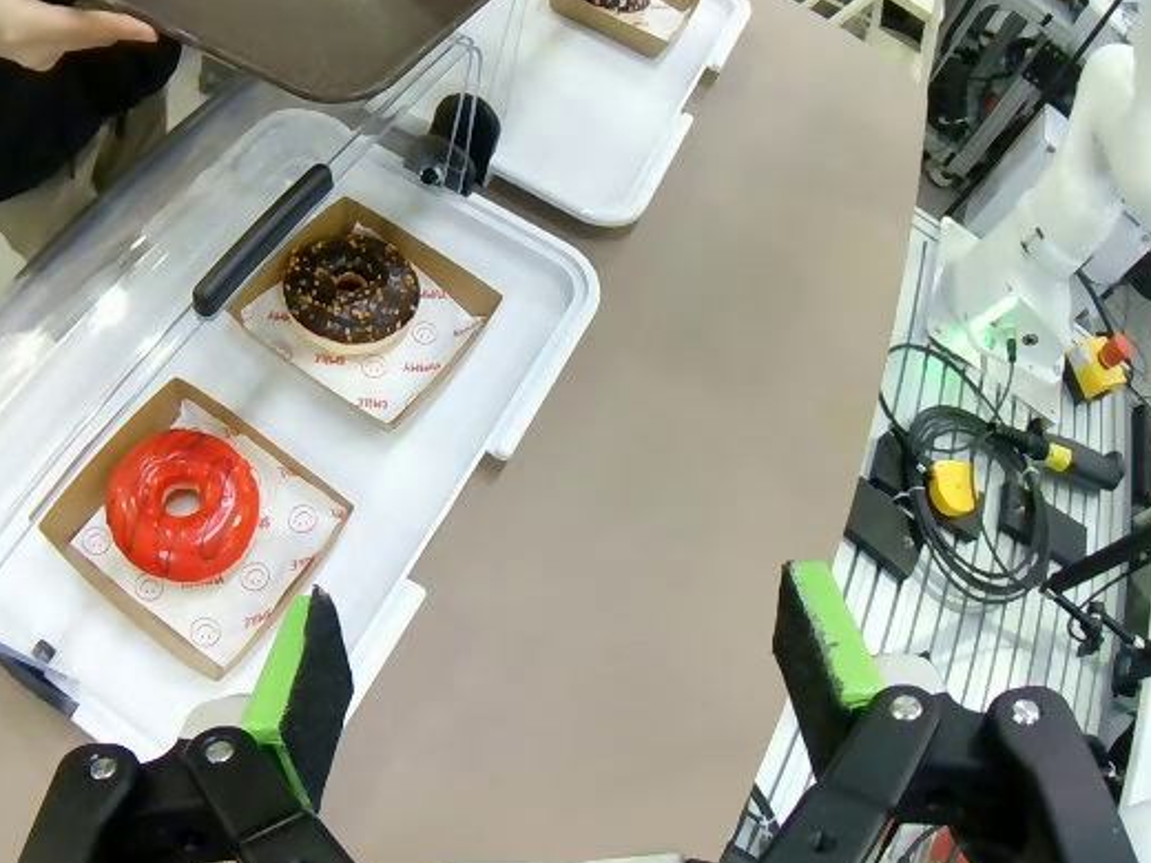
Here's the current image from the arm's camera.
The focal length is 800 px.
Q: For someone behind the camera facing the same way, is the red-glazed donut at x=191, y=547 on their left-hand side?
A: Yes
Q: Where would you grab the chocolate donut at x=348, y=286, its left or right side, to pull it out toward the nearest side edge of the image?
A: Left
